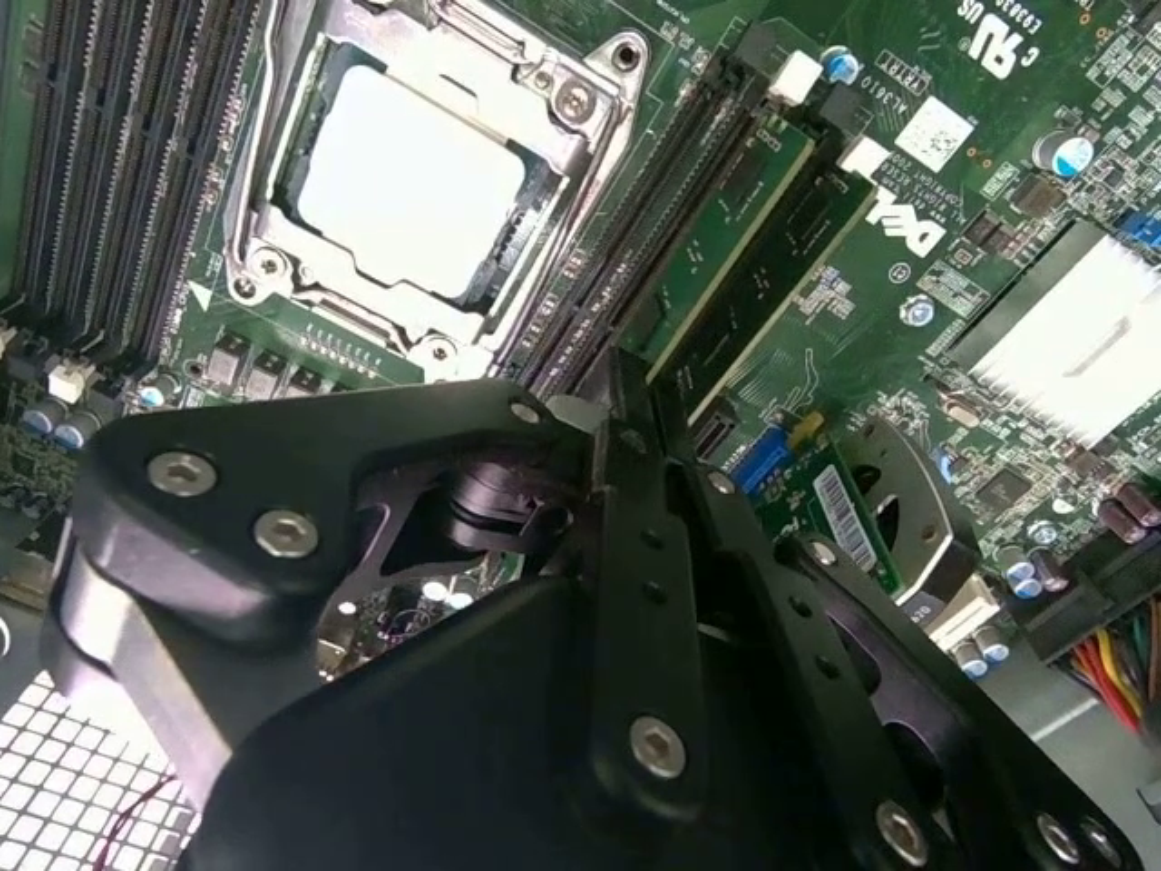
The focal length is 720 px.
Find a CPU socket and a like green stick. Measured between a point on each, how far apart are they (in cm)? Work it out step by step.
CPU socket: at (409, 180), depth ~ 16.0 cm
Like green stick: at (726, 225), depth ~ 15.7 cm
Difference in the image plane ~ 7.1 cm
Depth difference = 16.0 - 15.7 = 0.3 cm
Distance = sqrt(difference in the image plane**2 + depth difference**2) = sqrt(7.1**2 + 0.3**2) = 7.1 cm
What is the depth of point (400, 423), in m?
0.10
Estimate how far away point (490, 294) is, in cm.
17.7
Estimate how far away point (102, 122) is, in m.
0.16
